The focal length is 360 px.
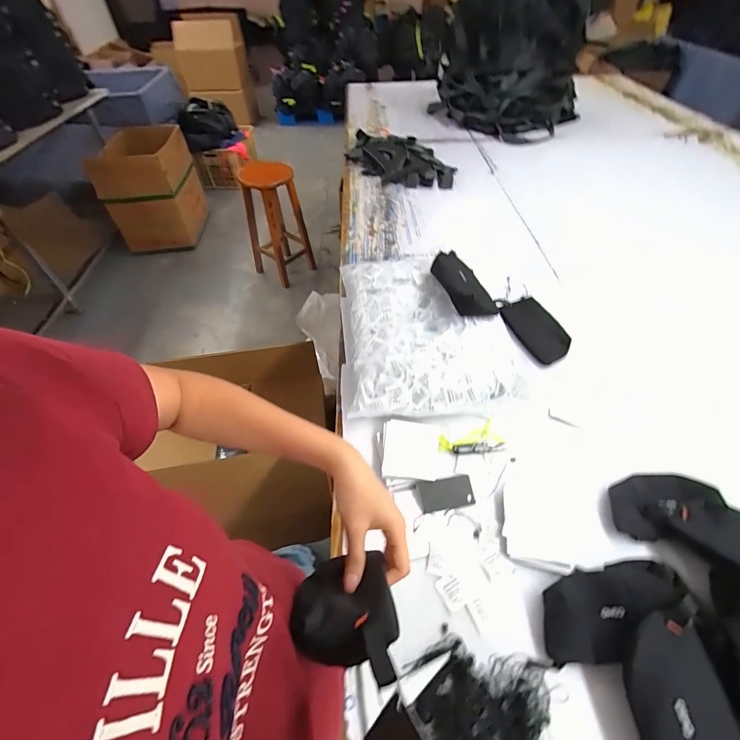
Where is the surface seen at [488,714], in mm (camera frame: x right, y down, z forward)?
(141, 409, 432)

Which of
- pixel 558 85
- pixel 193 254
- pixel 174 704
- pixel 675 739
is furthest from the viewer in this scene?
pixel 193 254

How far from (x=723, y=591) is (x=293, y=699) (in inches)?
22.84

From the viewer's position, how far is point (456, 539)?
0.561 metres

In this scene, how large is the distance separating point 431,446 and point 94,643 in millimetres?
538

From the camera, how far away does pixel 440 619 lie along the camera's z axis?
0.495 m

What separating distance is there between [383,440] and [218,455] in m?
0.449

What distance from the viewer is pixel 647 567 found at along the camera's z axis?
1.655 feet

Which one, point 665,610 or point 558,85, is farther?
point 558,85

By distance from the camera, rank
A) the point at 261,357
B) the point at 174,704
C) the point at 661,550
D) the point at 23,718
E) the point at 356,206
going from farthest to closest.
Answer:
the point at 356,206, the point at 261,357, the point at 661,550, the point at 174,704, the point at 23,718

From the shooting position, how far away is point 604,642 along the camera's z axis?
46.6cm

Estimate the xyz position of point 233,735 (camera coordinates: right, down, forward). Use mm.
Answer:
(-88, 235, 234)

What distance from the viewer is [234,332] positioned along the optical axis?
2030 millimetres

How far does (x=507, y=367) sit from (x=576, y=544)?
0.304 meters

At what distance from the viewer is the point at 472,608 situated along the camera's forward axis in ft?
1.637

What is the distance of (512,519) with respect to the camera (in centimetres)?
57.3

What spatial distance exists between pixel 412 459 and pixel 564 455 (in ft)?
0.925

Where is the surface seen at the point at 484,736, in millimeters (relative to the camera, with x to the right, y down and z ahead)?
(132, 424, 421)

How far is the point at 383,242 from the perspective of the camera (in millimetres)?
1146

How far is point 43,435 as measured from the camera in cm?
17.4

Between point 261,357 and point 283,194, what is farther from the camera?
point 283,194

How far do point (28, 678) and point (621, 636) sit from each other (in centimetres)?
59.8

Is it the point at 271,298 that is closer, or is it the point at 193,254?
the point at 271,298
